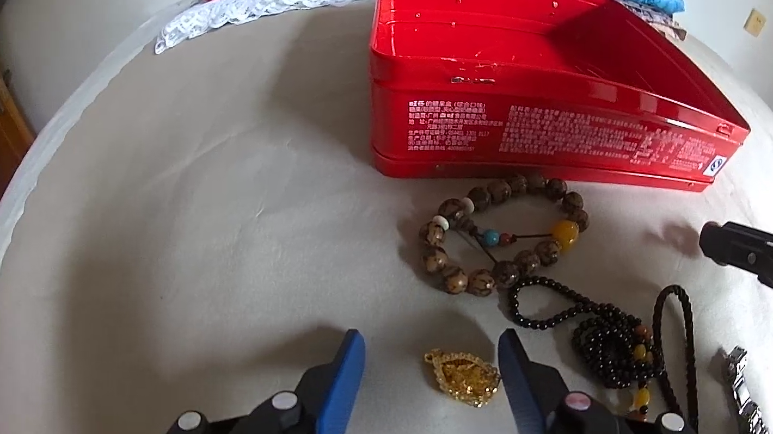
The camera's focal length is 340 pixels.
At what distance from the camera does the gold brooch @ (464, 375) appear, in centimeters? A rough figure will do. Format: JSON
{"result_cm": 12}

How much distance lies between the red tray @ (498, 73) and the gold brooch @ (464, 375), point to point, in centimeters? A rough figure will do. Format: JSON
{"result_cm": 12}

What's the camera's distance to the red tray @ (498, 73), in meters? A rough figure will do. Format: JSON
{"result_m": 0.12}

